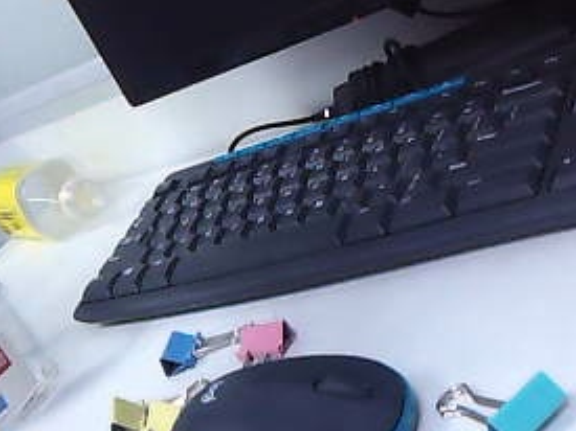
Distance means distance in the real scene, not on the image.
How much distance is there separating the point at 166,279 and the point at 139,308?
24 mm

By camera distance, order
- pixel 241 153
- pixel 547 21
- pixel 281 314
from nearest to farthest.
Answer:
pixel 281 314 → pixel 547 21 → pixel 241 153

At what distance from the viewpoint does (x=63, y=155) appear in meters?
0.871

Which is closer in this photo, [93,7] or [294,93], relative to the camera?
[93,7]

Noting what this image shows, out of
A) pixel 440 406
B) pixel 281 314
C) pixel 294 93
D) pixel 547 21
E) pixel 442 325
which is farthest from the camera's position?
pixel 294 93

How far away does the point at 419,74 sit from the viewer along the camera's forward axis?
1.927 feet

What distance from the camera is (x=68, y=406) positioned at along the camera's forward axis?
0.490 metres

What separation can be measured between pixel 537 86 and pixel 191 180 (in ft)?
0.773

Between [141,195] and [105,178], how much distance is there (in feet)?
0.338

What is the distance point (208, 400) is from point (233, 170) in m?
0.266

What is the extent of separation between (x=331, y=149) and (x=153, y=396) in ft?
0.573

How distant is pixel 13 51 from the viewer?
85.4 centimetres

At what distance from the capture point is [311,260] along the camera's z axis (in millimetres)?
462

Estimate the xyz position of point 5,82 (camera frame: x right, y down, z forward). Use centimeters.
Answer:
(-26.1, -12.3, 87.9)

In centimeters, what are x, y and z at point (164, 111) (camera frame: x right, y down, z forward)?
(-10.2, -8.6, 78.8)

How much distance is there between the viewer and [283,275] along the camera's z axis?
0.472 metres

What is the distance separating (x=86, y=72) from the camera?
81.2 centimetres

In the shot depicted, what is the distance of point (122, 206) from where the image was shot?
30.49 inches

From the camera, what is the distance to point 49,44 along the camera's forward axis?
83.0 cm

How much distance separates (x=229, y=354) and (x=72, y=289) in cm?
23.3

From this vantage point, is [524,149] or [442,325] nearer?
[442,325]

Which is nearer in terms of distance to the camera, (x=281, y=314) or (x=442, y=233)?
(x=442, y=233)

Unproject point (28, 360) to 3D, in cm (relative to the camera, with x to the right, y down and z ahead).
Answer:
(-14.2, 8.0, 51.3)
